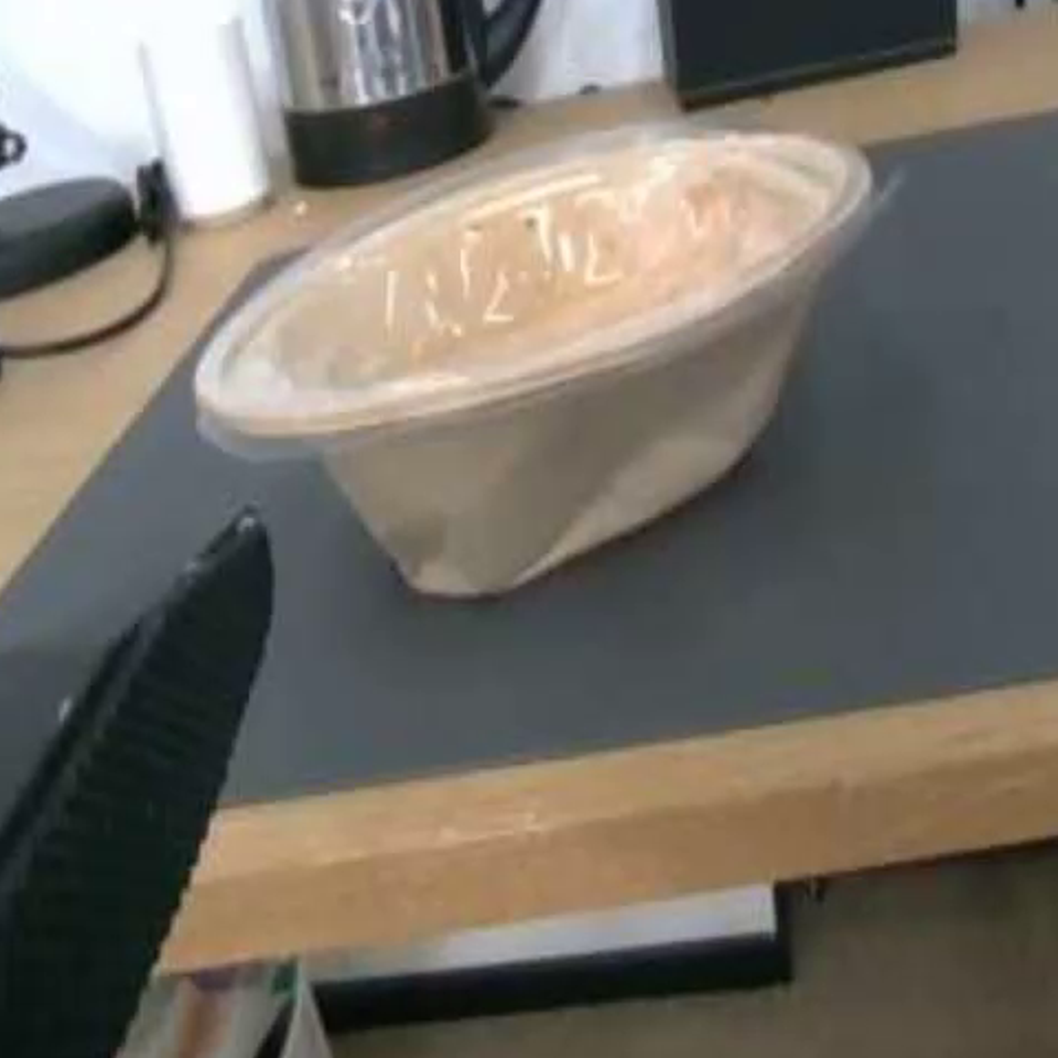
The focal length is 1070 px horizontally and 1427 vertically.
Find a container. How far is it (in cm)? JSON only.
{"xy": [600, 369], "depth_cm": 25.8}
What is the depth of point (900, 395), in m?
0.37
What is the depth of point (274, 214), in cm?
73.1
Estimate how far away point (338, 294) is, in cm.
34.9
